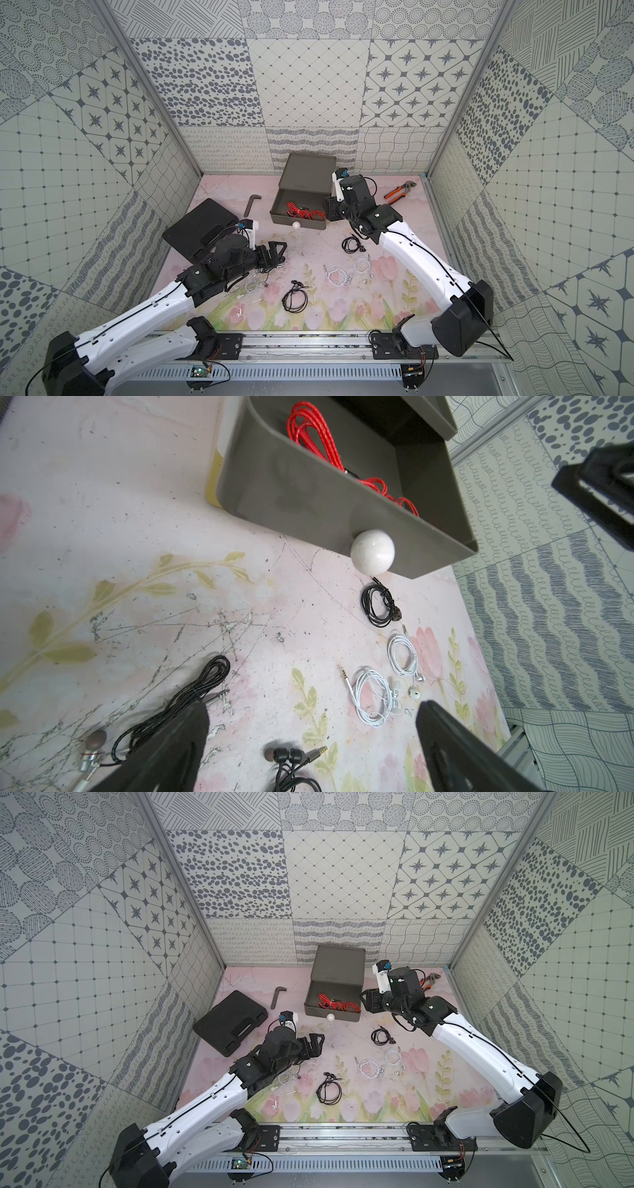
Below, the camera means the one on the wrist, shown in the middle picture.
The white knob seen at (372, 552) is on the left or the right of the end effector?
right
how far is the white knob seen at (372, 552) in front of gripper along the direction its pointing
0.074 m
